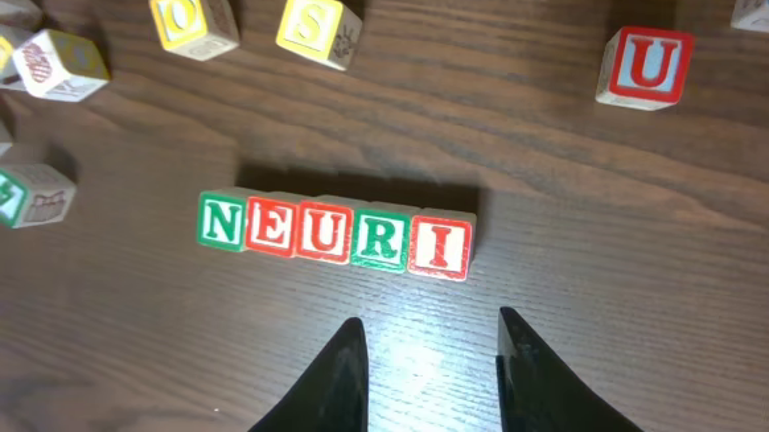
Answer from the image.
Q1. If a hand at the photo's centre retreats from the block at (192, 11), does it go right or left?
A1. Right.

Q2. In this frame rotated by 180 degrees, is the yellow cube at (319, 35) to the left or right of the red-edged cube at (441, 227)?
A2. Right.

Q3. If the gripper visits the yellow cube at (319, 35) and then comes home, is the homeward part of the trip rightward as seen from the wrist camera?
A3. Yes.

Q4. To push the red-edged cube at (441, 227) toward the block at (192, 11), which side of the red-edged cube at (441, 227) does my hand go on, right or left, from the camera's view?
A4. Right.

